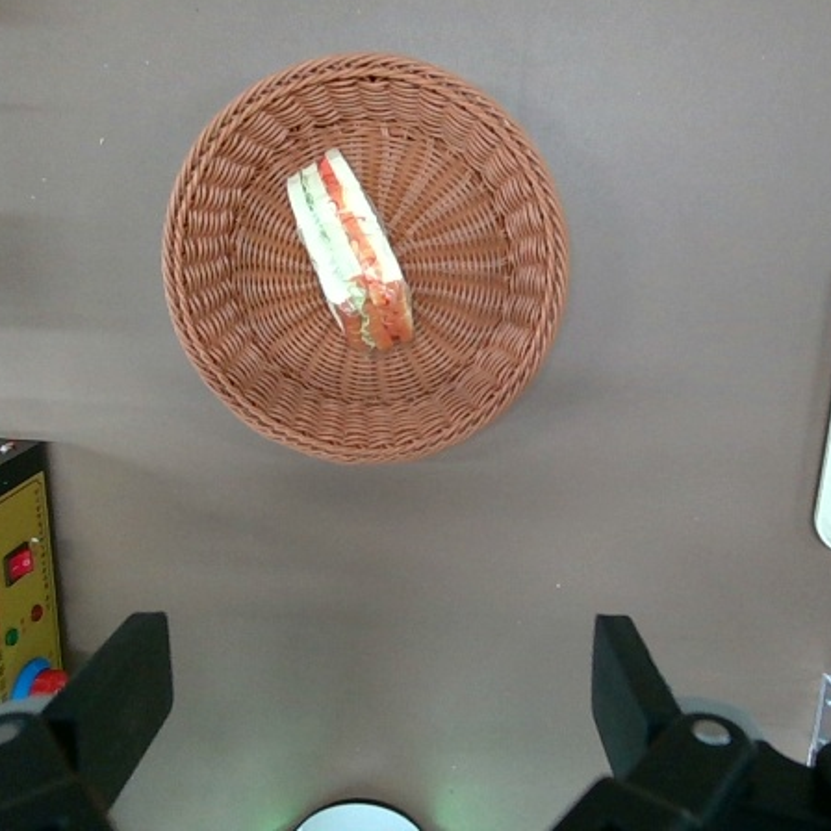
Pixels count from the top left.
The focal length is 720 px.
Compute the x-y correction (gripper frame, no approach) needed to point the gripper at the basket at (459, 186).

2.8 centimetres to the right, 14.5 centimetres up

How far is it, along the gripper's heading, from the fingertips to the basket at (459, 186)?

About 41.2 centimetres

